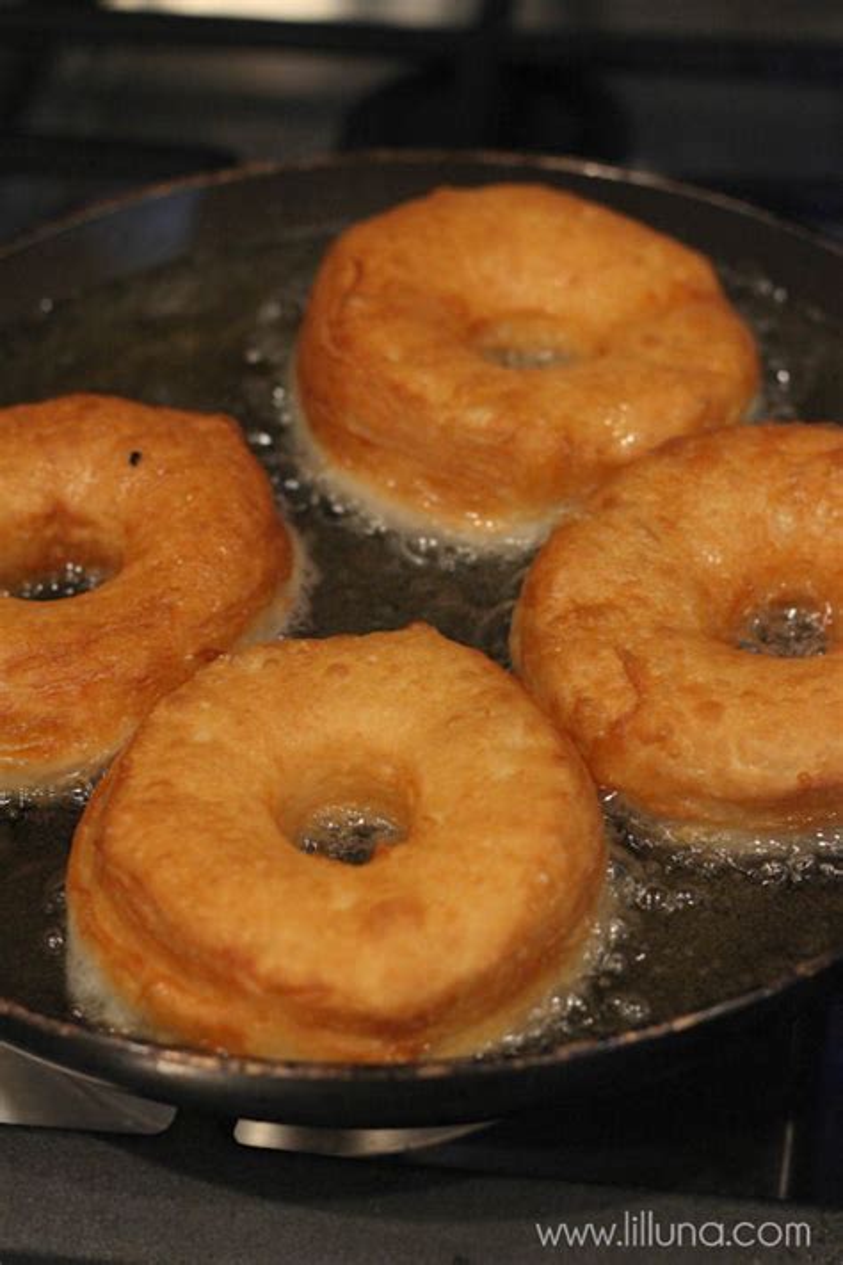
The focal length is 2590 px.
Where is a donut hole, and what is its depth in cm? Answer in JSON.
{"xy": [349, 817], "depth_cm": 45.5}
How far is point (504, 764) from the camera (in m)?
0.434
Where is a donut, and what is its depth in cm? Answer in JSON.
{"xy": [324, 918], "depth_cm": 40.9}
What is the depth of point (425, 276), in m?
0.545
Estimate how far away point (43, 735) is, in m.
0.460
